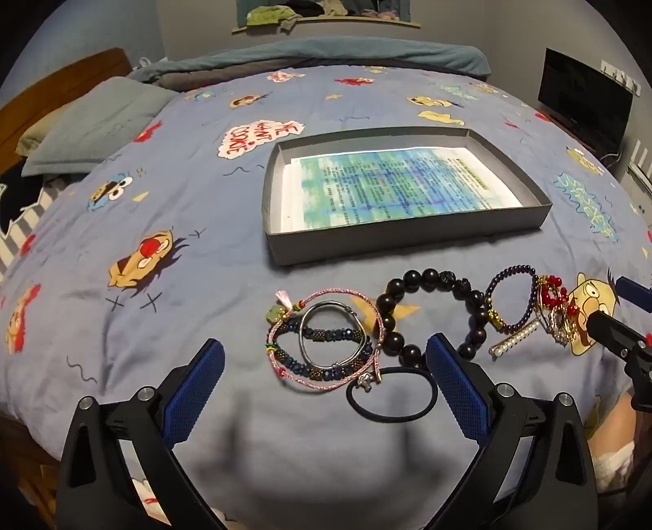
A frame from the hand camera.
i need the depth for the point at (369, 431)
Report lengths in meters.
Looks like 0.136 m.
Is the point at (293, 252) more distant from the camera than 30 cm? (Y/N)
N
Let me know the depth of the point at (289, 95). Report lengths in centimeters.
54.9 cm.
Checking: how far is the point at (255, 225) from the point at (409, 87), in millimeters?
Around 687 mm.
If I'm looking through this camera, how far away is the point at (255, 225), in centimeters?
It's about 24.3 cm away.
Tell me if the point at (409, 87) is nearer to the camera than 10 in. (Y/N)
N
